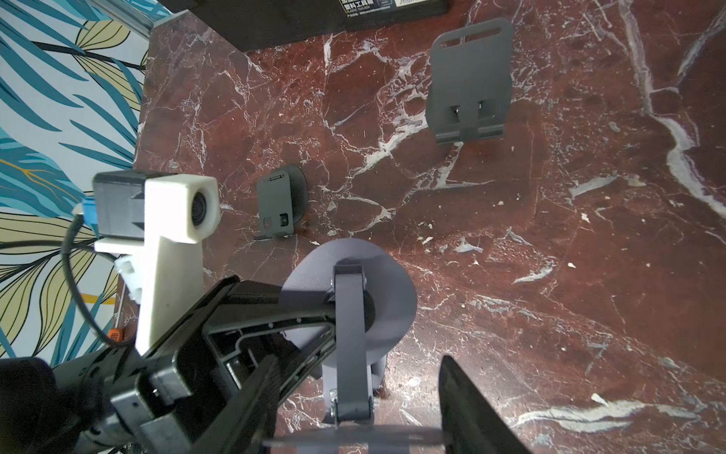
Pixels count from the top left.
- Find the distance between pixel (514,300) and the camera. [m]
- 0.238 m
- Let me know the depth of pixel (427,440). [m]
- 0.074 m
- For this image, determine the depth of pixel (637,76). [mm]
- 216 mm
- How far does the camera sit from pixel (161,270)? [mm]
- 132 mm
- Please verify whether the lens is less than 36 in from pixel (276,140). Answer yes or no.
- yes
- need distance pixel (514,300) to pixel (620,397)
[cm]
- 9.6 cm
